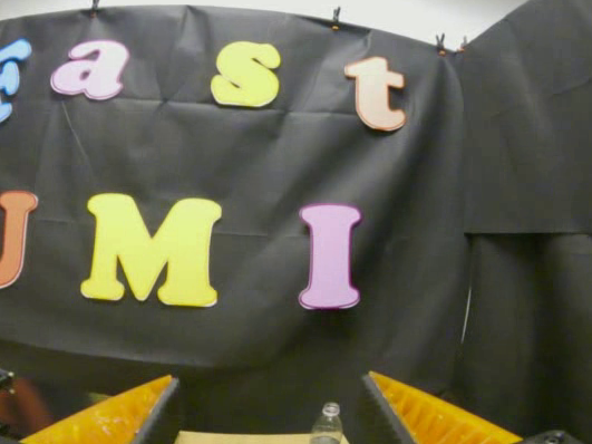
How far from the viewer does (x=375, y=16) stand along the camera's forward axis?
3.350ft

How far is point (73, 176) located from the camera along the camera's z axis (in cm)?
77.0

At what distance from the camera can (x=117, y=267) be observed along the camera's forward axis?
2.586ft

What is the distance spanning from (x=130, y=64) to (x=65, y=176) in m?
0.399

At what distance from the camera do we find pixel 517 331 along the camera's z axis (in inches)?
30.04

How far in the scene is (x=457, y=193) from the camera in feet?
3.335

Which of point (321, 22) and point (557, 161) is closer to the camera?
point (557, 161)

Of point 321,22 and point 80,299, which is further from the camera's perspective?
point 321,22

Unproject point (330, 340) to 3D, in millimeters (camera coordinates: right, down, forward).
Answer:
(97, 359, 900)

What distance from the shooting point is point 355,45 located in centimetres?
99.3

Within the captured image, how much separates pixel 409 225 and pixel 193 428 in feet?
2.906

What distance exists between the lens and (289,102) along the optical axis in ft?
3.036

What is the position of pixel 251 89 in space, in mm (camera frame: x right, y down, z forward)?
(-116, -410, 902)

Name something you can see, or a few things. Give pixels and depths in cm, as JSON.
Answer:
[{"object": "bottle", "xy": [323, 442], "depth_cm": 57.7}]

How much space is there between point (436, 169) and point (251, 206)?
0.570m

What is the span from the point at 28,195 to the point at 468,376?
137.9 centimetres

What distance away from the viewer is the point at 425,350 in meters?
0.962
